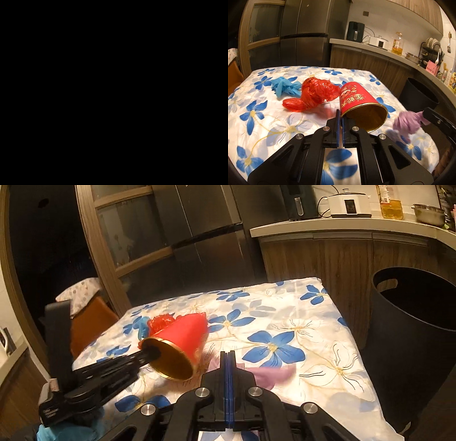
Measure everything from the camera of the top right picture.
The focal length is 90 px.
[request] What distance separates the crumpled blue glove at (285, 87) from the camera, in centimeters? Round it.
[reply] 20 cm
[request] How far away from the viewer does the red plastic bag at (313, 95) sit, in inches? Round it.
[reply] 6 in
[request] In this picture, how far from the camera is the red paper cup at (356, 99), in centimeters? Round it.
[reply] 11 cm
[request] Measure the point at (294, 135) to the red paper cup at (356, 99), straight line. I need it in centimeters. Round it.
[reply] 13 cm
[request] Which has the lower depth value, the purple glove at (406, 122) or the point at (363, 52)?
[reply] The purple glove at (406, 122)
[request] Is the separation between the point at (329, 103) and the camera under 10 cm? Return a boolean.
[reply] False
